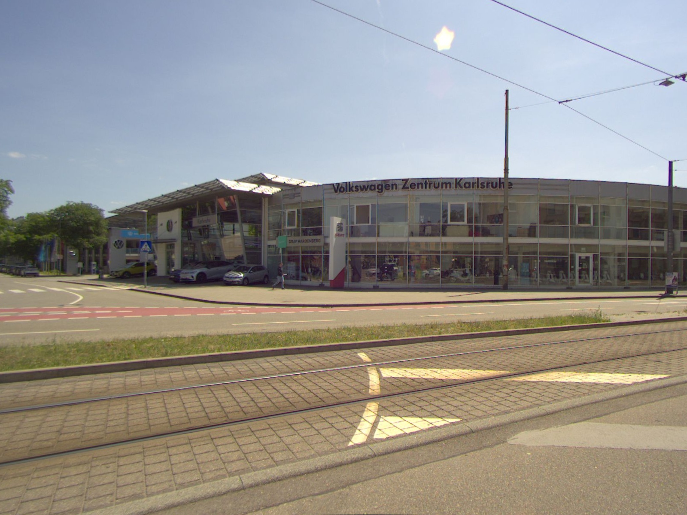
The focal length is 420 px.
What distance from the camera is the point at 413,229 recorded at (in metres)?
29.7

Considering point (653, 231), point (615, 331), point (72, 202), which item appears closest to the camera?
point (615, 331)

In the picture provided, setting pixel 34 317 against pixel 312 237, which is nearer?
pixel 34 317

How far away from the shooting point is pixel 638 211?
1323 inches

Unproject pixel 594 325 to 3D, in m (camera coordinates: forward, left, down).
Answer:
(9.84, -6.07, 1.59)

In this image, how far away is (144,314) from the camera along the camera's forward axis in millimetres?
12965

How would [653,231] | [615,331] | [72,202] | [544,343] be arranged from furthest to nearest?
1. [72,202]
2. [653,231]
3. [615,331]
4. [544,343]

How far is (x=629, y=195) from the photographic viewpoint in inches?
1116

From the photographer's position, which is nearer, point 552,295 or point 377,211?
point 552,295

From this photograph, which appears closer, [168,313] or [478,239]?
[168,313]

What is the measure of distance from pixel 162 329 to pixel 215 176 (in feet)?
74.5

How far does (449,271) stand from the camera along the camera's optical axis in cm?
2958

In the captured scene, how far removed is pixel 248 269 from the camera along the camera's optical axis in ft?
106

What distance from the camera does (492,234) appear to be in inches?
1091

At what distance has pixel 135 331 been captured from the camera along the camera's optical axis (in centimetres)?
925

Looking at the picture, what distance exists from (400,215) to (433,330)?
24829 mm

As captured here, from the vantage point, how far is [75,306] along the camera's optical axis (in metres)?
15.6

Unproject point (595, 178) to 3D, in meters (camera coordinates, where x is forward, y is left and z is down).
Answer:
(27.94, -17.28, -5.24)

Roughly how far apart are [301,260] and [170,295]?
53.1 ft

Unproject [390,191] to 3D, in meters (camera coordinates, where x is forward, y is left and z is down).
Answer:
(29.04, -3.29, -4.40)

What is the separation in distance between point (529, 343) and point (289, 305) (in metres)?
11.0

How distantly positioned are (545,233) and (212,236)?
30.3 metres

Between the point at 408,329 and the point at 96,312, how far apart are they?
10142 millimetres
